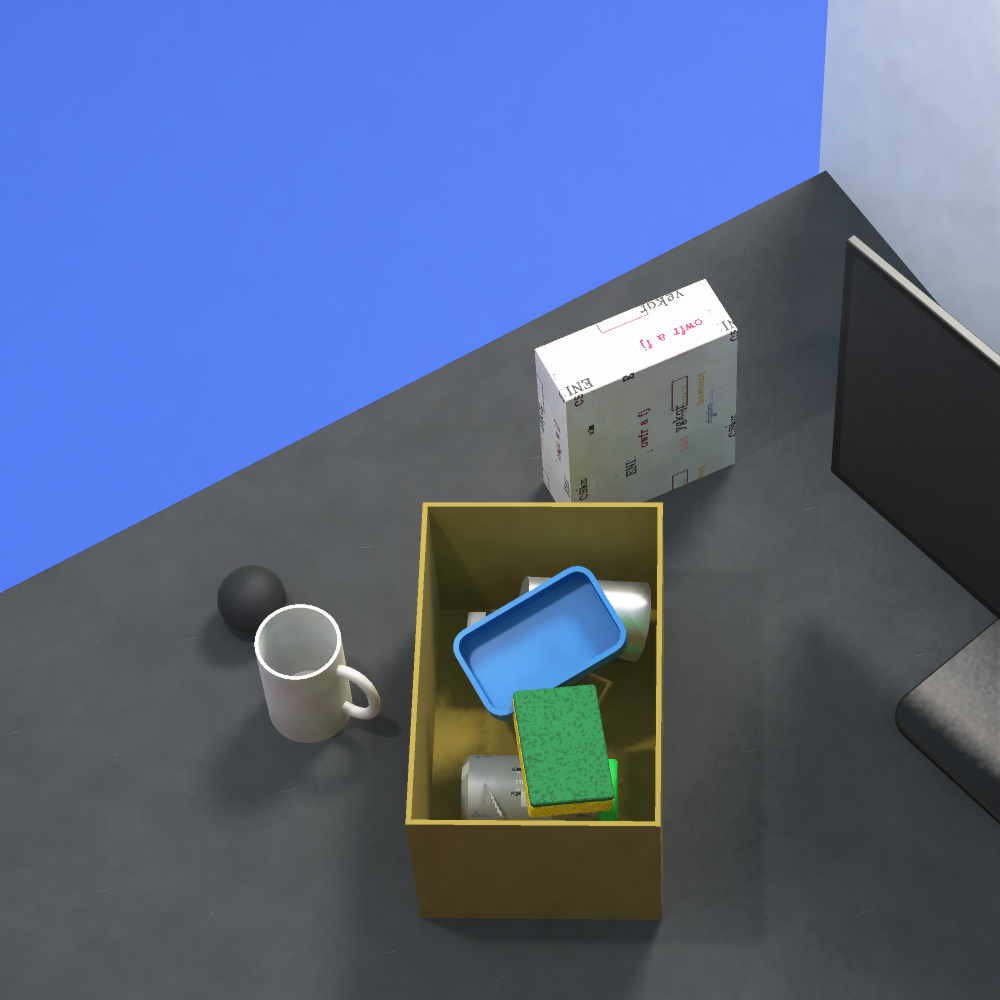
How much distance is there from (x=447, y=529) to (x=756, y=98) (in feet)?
5.051

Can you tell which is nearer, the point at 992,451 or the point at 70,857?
the point at 992,451

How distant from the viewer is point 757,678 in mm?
2817

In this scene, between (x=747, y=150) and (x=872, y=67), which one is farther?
(x=747, y=150)

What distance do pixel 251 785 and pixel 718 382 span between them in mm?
528

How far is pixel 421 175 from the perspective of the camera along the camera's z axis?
4.111 metres

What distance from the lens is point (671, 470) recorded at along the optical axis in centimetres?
289.7

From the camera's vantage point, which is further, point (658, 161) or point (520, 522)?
point (658, 161)

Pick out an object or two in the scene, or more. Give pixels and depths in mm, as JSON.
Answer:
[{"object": "tray", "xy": [541, 640], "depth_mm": 2712}, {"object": "mug", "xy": [308, 675], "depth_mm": 2713}]

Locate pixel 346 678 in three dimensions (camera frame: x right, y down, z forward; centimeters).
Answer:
(-12.8, 14.9, 273.2)

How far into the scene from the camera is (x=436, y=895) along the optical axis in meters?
2.674

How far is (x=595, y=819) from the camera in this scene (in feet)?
8.868

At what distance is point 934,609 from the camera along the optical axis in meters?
2.846

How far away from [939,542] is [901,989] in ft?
1.200

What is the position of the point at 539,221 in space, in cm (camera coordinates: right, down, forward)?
(4.9, -34.6, 406.3)

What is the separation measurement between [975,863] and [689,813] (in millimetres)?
241

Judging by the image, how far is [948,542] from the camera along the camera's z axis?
2.676 m

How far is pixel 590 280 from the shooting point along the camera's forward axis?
13.156 feet
